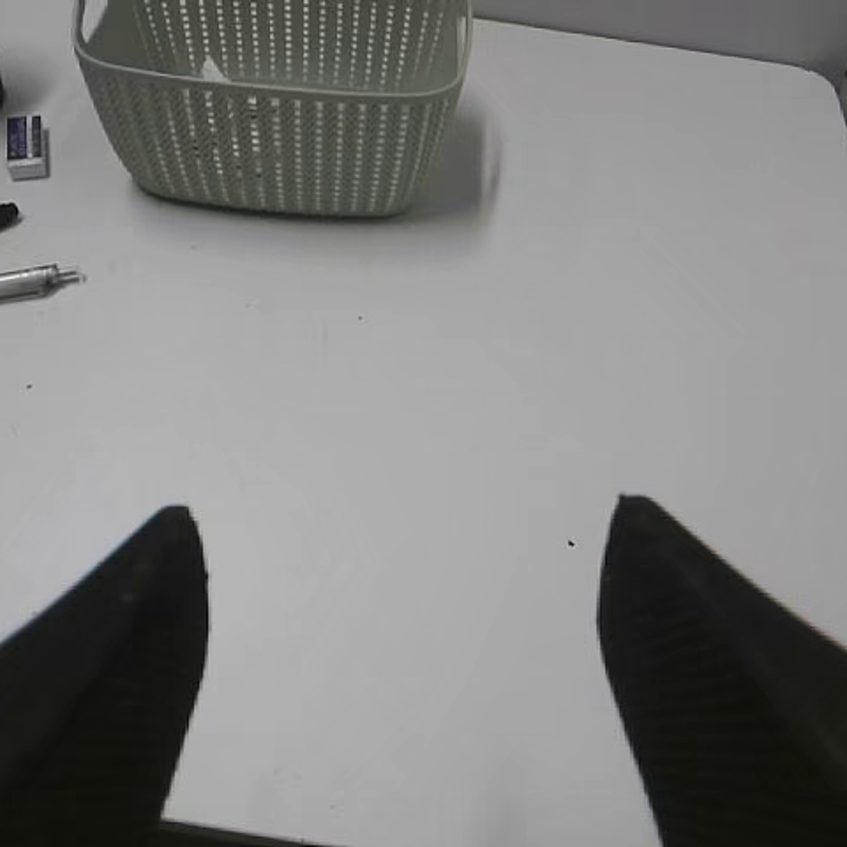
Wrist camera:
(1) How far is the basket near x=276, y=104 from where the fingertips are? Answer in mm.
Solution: Around 362 mm to the basket.
